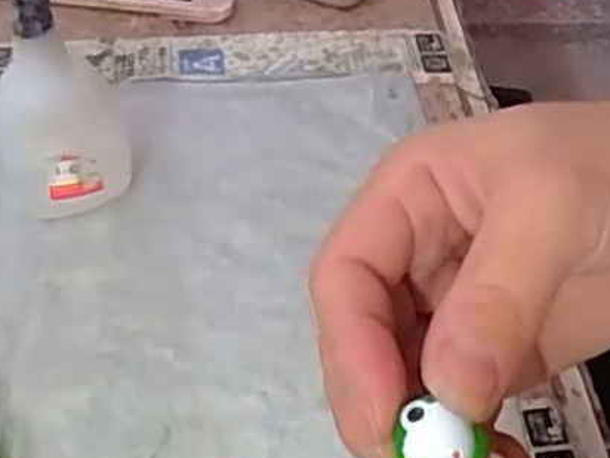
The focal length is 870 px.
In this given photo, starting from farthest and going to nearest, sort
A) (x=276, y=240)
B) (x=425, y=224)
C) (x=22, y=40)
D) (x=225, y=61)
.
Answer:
(x=225, y=61) → (x=276, y=240) → (x=22, y=40) → (x=425, y=224)

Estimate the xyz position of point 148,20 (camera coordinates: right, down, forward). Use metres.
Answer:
(-0.073, -0.098, 0.403)

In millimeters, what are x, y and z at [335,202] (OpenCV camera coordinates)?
(12, -11, 339)

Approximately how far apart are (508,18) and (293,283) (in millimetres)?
1503

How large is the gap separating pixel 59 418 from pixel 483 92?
0.231 metres

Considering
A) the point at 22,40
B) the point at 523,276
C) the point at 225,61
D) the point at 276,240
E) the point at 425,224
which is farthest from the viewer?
the point at 225,61

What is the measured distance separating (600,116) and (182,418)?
16.2 cm

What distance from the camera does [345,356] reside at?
165 millimetres

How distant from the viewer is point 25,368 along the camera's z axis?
0.961 feet

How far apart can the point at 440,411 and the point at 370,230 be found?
0.145 ft

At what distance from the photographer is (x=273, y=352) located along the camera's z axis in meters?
0.297

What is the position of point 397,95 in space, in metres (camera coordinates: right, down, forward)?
(0.041, -0.059, 0.377)

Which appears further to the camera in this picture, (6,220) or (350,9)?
(350,9)

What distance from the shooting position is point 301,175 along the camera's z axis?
1.148 ft

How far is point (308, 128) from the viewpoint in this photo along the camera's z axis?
14.36 inches

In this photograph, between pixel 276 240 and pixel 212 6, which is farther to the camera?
pixel 212 6

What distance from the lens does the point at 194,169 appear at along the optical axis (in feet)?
1.152

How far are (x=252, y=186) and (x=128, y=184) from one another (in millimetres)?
48

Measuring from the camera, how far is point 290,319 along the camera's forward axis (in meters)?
0.305

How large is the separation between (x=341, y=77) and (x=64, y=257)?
0.142m

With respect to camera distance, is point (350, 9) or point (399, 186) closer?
point (399, 186)

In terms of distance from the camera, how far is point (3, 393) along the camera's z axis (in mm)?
287

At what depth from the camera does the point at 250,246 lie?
327mm
